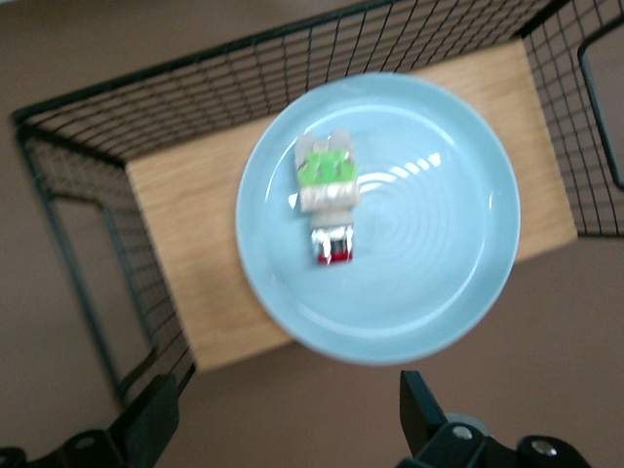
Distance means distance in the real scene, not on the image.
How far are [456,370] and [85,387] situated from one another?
41.7cm

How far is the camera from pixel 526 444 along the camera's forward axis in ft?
0.322

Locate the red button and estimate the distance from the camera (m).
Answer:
[330,199], 0.248 m

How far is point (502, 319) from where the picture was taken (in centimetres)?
43.6

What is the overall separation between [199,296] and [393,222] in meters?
0.142

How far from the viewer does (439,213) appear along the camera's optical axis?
0.260 metres

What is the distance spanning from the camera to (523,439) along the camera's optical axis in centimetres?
10.1

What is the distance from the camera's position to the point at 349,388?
428 mm

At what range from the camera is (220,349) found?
26.1 centimetres

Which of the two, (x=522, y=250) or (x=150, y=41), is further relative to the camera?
(x=150, y=41)

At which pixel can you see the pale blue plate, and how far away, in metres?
(439, 263), 0.263 metres

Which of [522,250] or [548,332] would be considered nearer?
[522,250]

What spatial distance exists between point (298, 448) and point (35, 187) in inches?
14.66

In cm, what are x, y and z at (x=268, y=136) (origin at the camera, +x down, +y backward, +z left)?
(-6.4, -23.5, 2.9)

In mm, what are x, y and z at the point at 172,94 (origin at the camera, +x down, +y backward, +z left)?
(-80, -207, 79)

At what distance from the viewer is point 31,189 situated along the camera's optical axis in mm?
394

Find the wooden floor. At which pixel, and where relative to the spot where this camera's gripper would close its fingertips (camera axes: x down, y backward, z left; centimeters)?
[175, 283], offset (-3.2, -9.0, 8.3)

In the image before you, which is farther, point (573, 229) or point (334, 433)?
point (334, 433)

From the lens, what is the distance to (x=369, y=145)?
0.253m

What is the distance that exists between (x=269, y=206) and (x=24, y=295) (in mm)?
325
